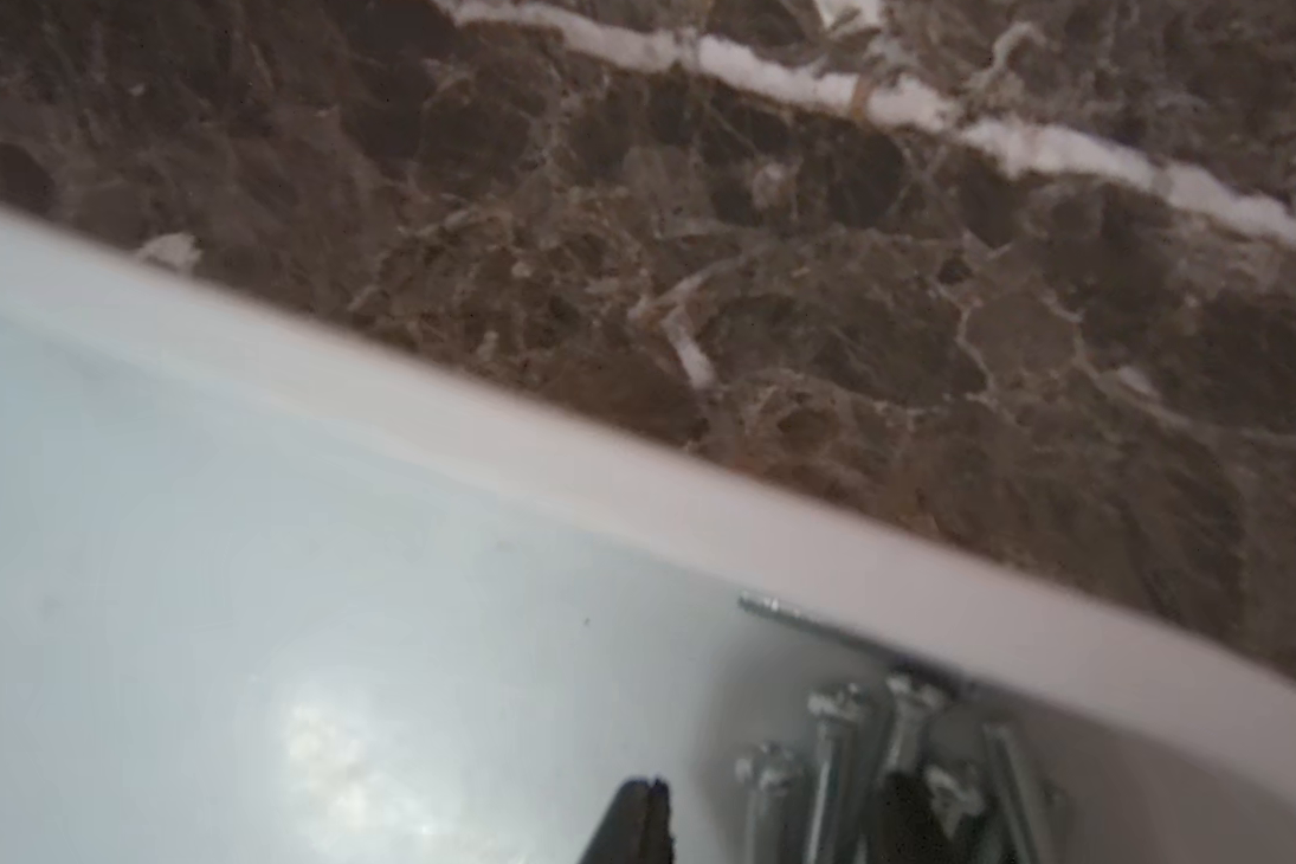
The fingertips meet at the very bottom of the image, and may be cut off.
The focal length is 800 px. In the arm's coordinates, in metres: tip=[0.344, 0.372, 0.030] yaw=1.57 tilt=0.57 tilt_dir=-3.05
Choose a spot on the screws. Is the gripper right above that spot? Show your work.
Screws: pixel (814, 836)
Spot straight below the gripper: (764, 786)
Offset right in the image: about 0.007 m
Offset up in the image: about -0.005 m
Image right, in the arm's axes = (cos(yaw), sin(yaw)) = (cos(1.57), sin(1.57)) = (0.001, 1.000)
Image up, in the arm's axes = (-sin(yaw), cos(yaw)) = (-1.000, 0.001)
Move = offset right * image right + offset up * image up = 0.007 * (0.001, 1.000) + (-0.005) * (-1.000, 0.001) = (0.005, 0.007) m
New position = tip + move = (0.344, 0.372) + (0.005, 0.007) = (0.349, 0.379) m
Distance to move = sqrt(0.005^2 + 0.007^2) = 0.009 m
Lined up (within 0.02 m)? 0.009 < 0.02, so yes
